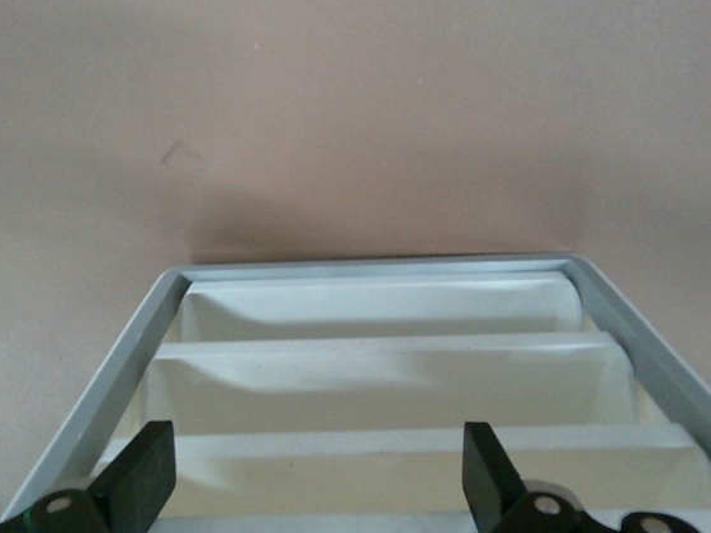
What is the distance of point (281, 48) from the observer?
27.3 cm

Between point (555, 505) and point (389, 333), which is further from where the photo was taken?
point (389, 333)

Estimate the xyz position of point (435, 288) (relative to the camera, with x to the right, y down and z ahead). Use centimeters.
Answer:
(5.1, 1.4, 31.9)

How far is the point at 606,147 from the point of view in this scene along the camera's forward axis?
0.298 meters

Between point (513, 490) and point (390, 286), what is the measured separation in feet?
0.676

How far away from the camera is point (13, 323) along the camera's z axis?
37.0 centimetres

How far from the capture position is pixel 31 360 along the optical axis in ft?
1.272

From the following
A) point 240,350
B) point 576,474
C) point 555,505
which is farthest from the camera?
point 240,350

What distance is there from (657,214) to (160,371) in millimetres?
319

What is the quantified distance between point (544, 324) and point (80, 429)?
274 millimetres

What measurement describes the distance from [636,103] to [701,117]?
4.1 cm

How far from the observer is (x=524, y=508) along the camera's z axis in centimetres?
10.6

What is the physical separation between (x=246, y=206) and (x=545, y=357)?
20.2 cm

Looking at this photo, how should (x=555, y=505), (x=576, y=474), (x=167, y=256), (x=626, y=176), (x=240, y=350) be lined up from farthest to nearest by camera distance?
(x=167, y=256)
(x=626, y=176)
(x=240, y=350)
(x=576, y=474)
(x=555, y=505)

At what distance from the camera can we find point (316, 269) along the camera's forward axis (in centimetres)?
32.6

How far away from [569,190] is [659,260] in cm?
8.8

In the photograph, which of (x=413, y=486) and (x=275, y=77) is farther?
(x=275, y=77)

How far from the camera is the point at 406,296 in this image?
32.2cm

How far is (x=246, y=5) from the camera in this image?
262mm

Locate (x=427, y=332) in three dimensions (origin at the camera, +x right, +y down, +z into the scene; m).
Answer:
(0.049, 0.045, 0.336)

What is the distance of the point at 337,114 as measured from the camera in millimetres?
290

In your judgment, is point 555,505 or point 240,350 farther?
point 240,350

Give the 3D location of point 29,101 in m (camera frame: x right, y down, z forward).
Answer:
(-0.195, -0.099, 0.288)
